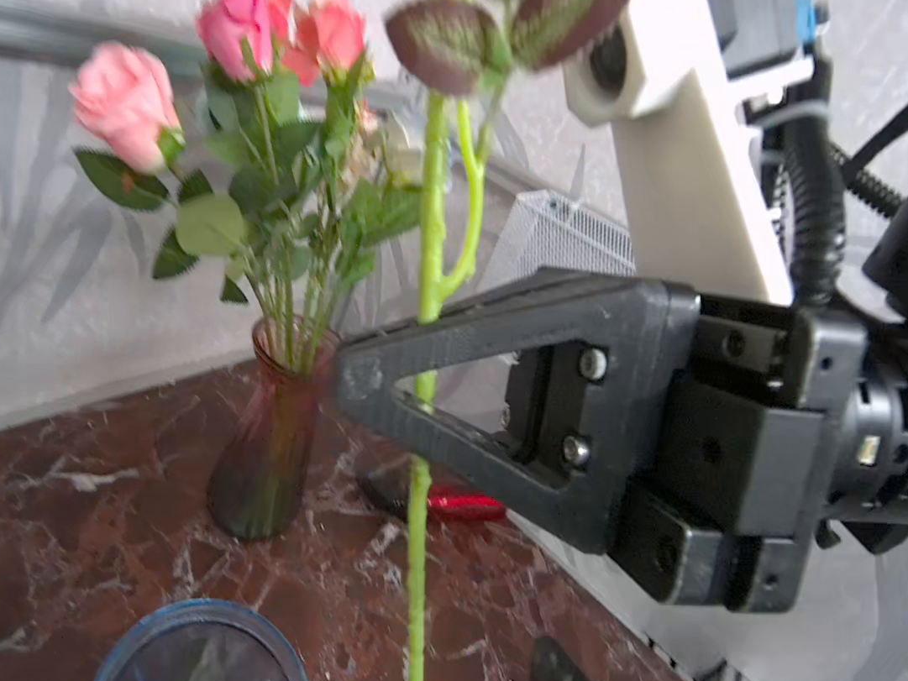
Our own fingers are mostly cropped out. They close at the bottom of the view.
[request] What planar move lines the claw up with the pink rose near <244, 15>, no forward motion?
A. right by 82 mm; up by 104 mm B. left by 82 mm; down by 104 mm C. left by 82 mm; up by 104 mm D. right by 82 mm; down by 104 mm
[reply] C. left by 82 mm; up by 104 mm
